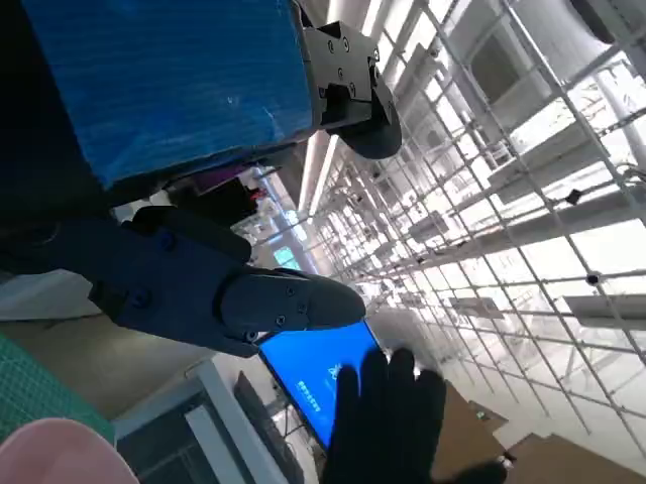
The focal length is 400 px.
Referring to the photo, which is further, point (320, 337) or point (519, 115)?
point (519, 115)

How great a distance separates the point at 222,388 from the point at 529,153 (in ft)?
9.31

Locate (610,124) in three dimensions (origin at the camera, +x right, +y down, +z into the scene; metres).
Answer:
(1.687, -0.703, 2.289)

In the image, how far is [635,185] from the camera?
7.540ft

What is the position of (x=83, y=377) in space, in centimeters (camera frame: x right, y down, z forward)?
(-95.8, 53.5, 157.6)

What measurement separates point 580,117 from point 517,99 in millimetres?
507

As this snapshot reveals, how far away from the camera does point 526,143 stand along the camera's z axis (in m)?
2.92

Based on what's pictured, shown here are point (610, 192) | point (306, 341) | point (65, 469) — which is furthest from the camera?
point (610, 192)

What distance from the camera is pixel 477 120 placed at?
3.25 meters

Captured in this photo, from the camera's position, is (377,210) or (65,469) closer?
(65,469)

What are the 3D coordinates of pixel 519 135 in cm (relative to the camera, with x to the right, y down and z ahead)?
(147.8, -81.5, 293.7)

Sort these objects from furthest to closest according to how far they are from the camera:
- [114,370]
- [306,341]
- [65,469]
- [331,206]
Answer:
[331,206] → [114,370] → [306,341] → [65,469]

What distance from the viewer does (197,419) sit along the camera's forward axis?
0.99 meters

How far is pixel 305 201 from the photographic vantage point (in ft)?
17.60

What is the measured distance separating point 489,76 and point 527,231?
1.30 meters

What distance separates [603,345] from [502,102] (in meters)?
2.10

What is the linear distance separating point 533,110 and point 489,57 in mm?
500

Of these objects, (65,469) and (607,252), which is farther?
(607,252)

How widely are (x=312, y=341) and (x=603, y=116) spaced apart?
2.30m

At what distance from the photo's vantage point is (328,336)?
115.2 cm

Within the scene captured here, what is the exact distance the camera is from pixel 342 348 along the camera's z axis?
1.16m

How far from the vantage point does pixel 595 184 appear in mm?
2567

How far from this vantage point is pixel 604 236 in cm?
271.7
